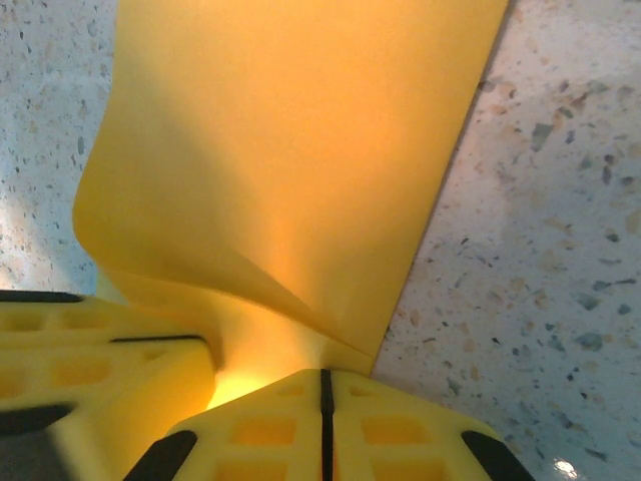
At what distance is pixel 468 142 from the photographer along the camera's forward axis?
0.226 feet

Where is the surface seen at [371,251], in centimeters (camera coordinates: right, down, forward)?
(1.0, 0.1, 8.1)

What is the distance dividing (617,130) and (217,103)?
78 millimetres

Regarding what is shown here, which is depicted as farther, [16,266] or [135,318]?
[16,266]

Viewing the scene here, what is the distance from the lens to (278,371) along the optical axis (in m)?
0.099

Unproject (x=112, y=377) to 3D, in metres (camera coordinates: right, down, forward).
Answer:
(-0.041, 0.026, 0.075)

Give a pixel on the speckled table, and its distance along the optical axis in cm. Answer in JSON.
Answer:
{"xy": [561, 252], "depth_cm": 6.6}

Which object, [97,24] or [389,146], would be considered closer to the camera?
[389,146]

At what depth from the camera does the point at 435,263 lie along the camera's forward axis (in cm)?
7.6

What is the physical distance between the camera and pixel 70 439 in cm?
6.2

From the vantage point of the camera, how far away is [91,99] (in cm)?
11.4

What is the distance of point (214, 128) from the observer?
0.305 ft

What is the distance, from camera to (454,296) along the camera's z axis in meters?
0.076

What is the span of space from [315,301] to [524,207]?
0.047 metres

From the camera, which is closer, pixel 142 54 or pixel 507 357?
pixel 507 357

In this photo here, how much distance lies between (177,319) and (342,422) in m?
0.066

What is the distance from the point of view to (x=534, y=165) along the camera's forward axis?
6.5 centimetres

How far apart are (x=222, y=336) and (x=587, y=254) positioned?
0.277 ft
